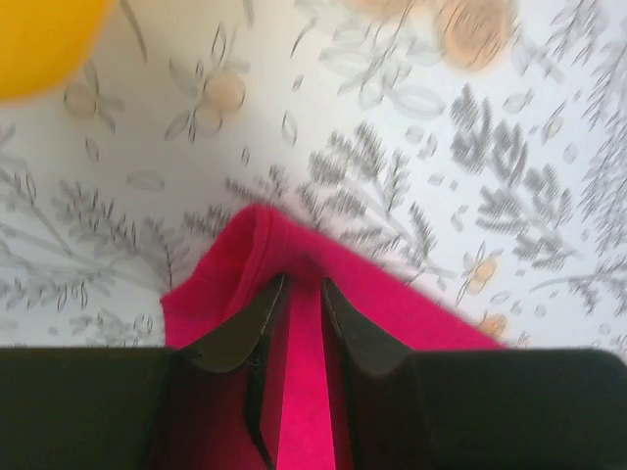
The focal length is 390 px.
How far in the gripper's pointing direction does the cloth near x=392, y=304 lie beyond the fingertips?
about 0.8 cm
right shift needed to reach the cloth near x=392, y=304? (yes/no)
yes
